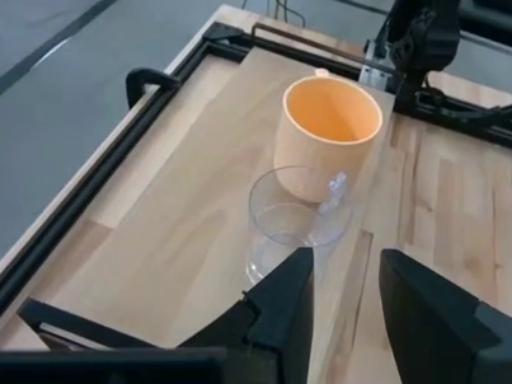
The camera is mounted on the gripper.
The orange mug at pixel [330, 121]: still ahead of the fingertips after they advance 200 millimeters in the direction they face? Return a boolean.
true

